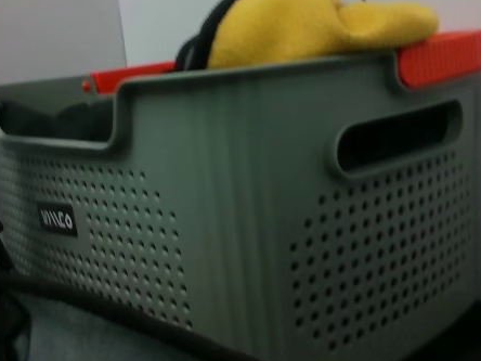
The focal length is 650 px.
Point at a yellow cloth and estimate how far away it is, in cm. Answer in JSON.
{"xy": [289, 20], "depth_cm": 33.6}
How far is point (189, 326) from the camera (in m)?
0.35
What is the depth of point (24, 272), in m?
0.52
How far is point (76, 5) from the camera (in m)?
0.82
